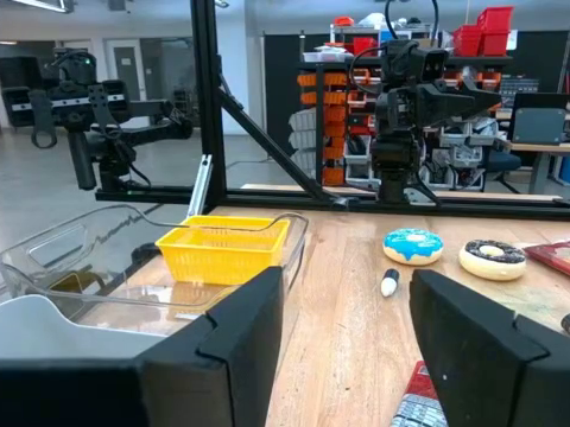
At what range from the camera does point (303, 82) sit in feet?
8.957

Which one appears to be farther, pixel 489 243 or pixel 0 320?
pixel 489 243

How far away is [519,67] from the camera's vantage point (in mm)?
3977

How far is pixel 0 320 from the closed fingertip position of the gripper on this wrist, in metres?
0.309

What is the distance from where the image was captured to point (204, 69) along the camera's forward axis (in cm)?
72.1

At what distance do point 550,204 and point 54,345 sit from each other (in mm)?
815

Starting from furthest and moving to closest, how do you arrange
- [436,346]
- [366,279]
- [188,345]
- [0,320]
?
[366,279] > [0,320] > [436,346] > [188,345]

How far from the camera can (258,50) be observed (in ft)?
15.483

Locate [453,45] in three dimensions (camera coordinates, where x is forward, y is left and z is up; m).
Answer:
(2.077, -0.940, 0.939)

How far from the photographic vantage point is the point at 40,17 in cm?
474.9

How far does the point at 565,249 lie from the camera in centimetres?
53.2

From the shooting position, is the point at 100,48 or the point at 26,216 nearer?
the point at 26,216

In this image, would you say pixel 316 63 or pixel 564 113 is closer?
pixel 564 113

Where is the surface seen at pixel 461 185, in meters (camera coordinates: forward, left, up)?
(2.234, -1.060, 0.168)

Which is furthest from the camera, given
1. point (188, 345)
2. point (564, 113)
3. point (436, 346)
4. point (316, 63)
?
point (316, 63)

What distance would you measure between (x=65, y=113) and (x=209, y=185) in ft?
0.889

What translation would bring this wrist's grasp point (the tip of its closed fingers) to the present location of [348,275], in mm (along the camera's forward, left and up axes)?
(399, -68, -64)

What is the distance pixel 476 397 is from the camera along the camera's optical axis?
0.226 feet

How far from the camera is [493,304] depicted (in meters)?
0.076

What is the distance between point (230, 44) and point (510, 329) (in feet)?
17.340

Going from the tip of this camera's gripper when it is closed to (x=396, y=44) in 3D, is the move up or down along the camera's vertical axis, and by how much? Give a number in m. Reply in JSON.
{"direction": "up", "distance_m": 0.296}

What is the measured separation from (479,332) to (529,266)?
0.542 meters

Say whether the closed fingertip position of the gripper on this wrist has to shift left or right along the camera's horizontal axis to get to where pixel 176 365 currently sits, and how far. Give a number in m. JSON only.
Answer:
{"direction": "left", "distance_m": 0.029}

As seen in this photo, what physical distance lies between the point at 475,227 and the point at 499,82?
184.0cm

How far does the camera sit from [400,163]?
0.707m

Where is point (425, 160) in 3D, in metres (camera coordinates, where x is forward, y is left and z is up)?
(2.297, -0.864, 0.324)

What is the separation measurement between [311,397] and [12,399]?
12.03 inches
